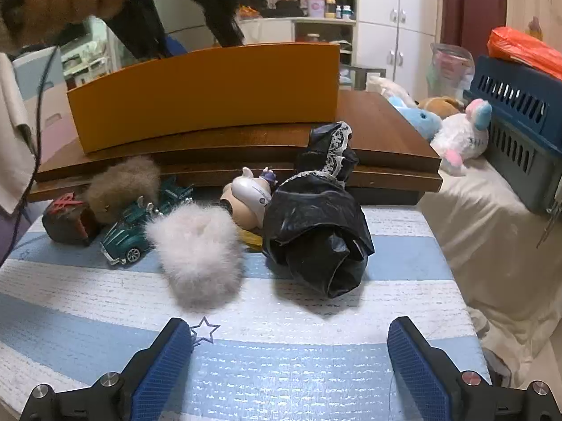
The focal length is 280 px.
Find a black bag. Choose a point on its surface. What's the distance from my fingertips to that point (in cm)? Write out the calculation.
Where the fingertips would meet: pixel (291, 324), depth ~ 12.9 cm
Black bag: pixel (320, 229), depth ~ 11.5 cm
Forward = object depth - fingertip depth = 11.5 - 12.9 = -1.4 cm
Right of the fingertips ~ 1.2 cm
Down from the fingertips ~ -4.4 cm
Total distance = sqrt(forward**2 + right**2 + down**2) = sqrt((-1.4)**2 + 1.2**2 + (-4.4)**2) = 4.8 cm
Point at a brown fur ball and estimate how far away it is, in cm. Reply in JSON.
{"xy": [124, 185], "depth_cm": 15.1}
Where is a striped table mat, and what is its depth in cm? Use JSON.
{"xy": [289, 390], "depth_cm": 10.0}
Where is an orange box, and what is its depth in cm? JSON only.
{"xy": [209, 92], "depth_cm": 18.0}
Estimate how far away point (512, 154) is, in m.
0.430
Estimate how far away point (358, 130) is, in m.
0.200
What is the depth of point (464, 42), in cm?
109.6
